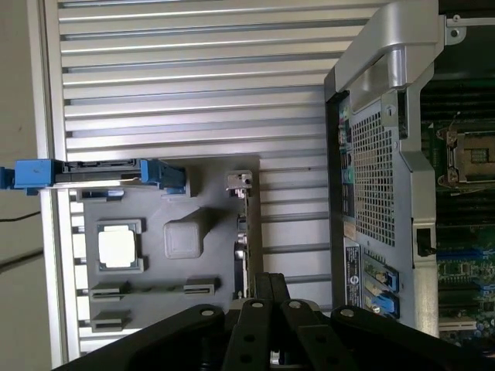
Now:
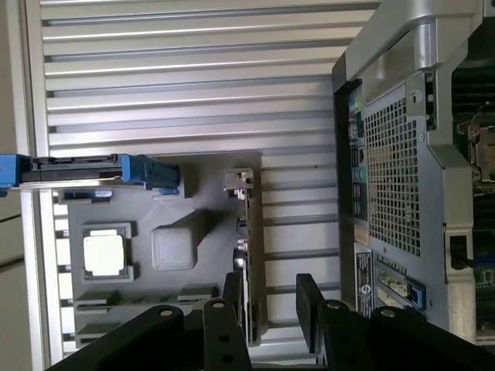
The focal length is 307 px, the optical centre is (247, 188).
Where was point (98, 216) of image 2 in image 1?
[111, 213]
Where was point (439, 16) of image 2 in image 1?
[407, 44]
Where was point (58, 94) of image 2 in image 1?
[75, 102]
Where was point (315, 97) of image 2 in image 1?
[309, 105]
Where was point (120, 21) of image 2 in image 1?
[131, 35]
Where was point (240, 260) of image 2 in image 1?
[240, 252]
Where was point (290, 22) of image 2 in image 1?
[286, 37]
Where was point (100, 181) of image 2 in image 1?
[120, 181]
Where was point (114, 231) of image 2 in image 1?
[126, 227]
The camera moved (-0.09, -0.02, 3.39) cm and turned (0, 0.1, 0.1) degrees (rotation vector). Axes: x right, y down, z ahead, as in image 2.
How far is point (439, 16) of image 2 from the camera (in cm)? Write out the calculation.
Match in image 1: (407, 44)
Lens distortion: small
Without the rotation = (407, 44) rotated by (0, -0.1, -0.1) degrees = (406, 44)
Disparity in x = 406 - 439 = -33 px
Pixels from centre = 406 - 247 = 159 px
Depth = (focal length * move right - pixels from centre * move ahead) / disparity = (307 * (-0.09) - 159 * 3.39) / (-33) = (-27.63 - 539.01) / (-33) = -566.64 / (-33) = 17.2 cm
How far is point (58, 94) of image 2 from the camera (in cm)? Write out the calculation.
Match in image 1: (75, 102)
Lens distortion: small
Without the rotation = (75, 102) rotated by (0, -0.1, -0.1) degrees = (74, 102)
Disparity in x = 74 - 58 = 16 px
Pixels from centre = 74 - 247 = -173 px
Depth = (focal length * move right - pixels from centre * move ahead) / disparity = (307 * (-0.09) - (-173) * 3.39) / 16 = (-27.63 - (-586.47)) / 16 = 558.84 / 16 = 34.9 cm
